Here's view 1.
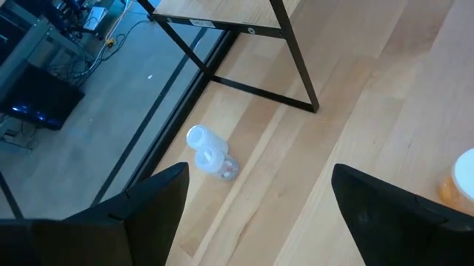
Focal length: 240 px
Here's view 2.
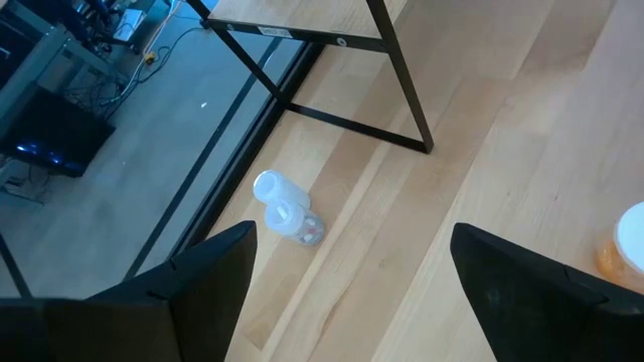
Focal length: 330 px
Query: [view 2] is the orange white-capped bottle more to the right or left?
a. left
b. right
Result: b
